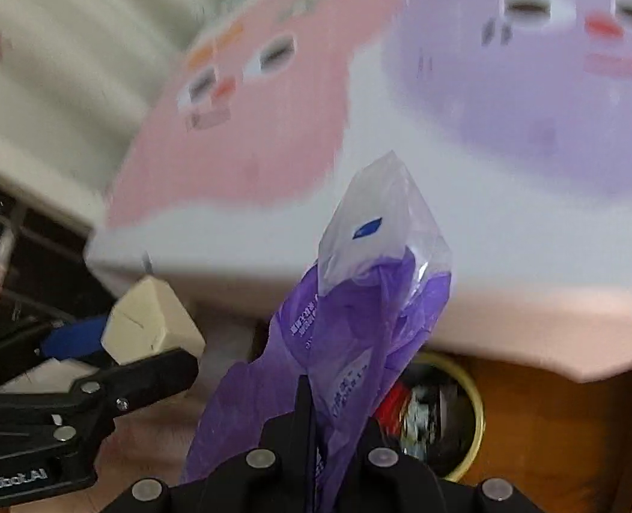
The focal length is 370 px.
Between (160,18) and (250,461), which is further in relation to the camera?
(160,18)

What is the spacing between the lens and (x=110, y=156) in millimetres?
562

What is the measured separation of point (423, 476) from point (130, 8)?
2.688 feet

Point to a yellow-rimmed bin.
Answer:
(459, 431)

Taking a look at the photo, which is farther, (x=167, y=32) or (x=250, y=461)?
(x=167, y=32)

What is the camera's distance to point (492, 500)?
56 mm

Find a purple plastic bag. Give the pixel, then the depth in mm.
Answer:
(333, 341), 102 mm

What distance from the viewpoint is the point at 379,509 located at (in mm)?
64

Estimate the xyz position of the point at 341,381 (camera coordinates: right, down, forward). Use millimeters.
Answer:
(7, 34, 93)

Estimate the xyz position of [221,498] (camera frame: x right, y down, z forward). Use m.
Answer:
(-0.020, 0.048, 0.059)

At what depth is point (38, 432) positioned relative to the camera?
0.317ft

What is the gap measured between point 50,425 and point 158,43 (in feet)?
2.403

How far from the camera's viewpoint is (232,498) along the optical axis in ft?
0.194

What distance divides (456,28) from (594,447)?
876mm

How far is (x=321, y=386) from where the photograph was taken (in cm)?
9.9

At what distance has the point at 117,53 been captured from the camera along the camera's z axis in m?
0.520

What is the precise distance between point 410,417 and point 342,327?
69.8 cm

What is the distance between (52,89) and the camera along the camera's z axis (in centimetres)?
43.9

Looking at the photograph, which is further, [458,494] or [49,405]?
[49,405]
